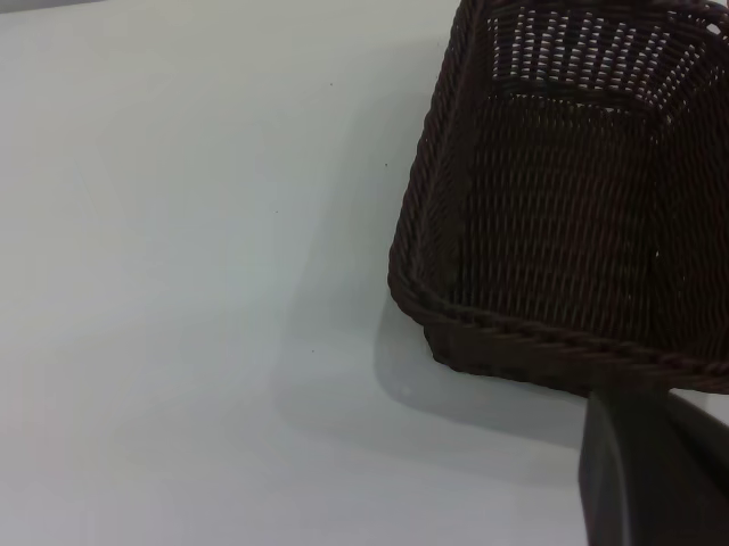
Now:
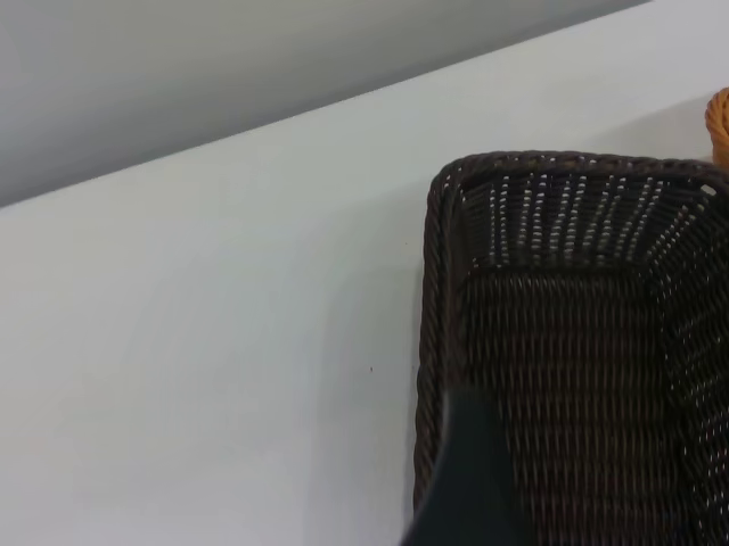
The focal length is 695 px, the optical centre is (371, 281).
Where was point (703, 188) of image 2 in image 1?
[709, 27]
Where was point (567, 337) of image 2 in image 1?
[565, 156]
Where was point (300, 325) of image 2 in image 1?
[322, 110]
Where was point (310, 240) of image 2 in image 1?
[345, 48]
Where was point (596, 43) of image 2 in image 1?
out of view
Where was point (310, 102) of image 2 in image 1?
out of view
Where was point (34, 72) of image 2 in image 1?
out of view
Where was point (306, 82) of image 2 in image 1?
out of view
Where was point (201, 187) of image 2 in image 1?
out of view
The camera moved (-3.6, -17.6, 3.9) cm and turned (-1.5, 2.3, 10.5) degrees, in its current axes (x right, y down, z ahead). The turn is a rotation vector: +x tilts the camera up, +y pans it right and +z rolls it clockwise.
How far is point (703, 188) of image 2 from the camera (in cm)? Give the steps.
Same point in image 1: (709, 27)
Lens distortion: small
Without the rotation = (709, 27) rotated by (1.5, -2.3, -10.5) degrees = (626, -44)
Shift in y = -44 - 188 = -232 px
Pixels from centre = -44 - 281 = -325 px
Depth = (focal length · move down - pixels from centre · move ahead) / shift = (695 · (-17.6) - (-325) · 3.9) / (-232) = (-12232 - (-1267.5)) / (-232) = -10964.5 / (-232) = 47.3 cm
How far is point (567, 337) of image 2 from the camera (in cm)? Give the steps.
Same point in image 1: (565, 156)
Lens distortion: small
Without the rotation = (565, 156) rotated by (1.5, -2.3, -10.5) degrees = (509, 108)
Shift in y = 108 - 337 = -229 px
Pixels from centre = 108 - 281 = -173 px
Depth = (focal length · move down - pixels from centre · move ahead) / shift = (695 · (-17.6) - (-173) · 3.9) / (-229) = (-12232 - (-674.7)) / (-229) = -11557.3 / (-229) = 50.5 cm
